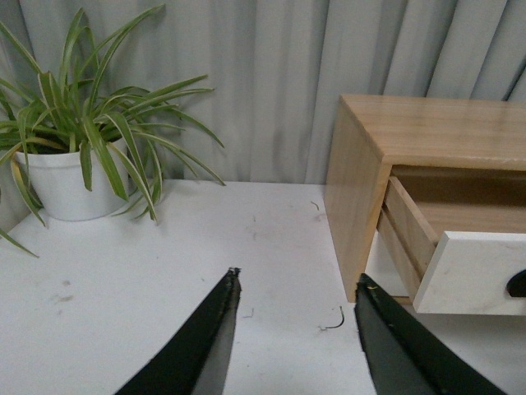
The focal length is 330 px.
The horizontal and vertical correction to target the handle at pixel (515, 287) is 184 mm right and 110 mm down.
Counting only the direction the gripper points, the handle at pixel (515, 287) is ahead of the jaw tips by 104 mm.
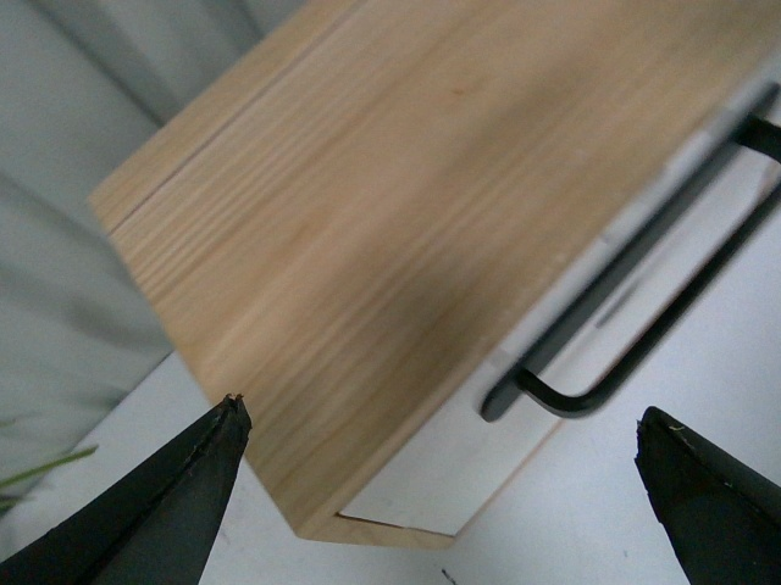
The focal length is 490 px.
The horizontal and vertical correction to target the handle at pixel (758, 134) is 138 mm right and 30 mm up.
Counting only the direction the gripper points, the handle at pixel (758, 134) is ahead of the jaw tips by 122 mm.
